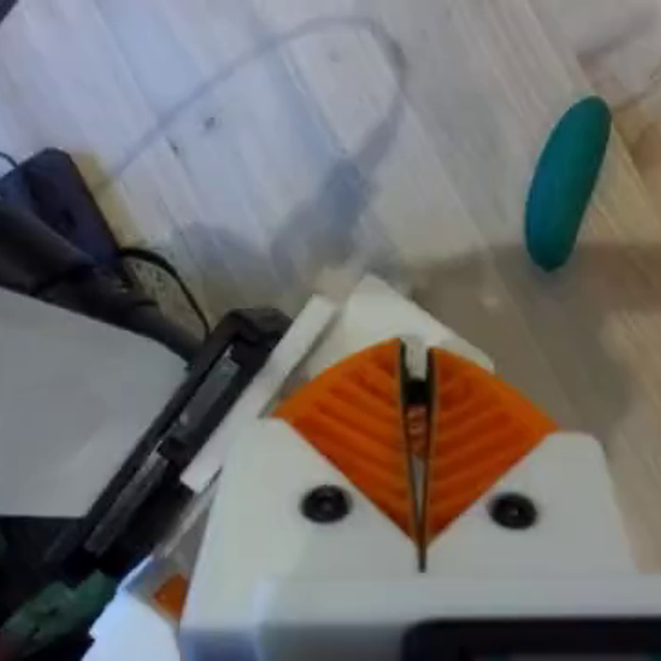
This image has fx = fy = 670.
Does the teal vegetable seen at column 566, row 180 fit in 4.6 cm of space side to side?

Yes.

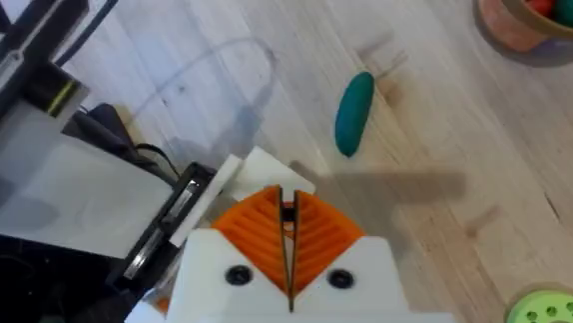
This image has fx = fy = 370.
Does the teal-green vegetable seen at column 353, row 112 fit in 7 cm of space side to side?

Yes.

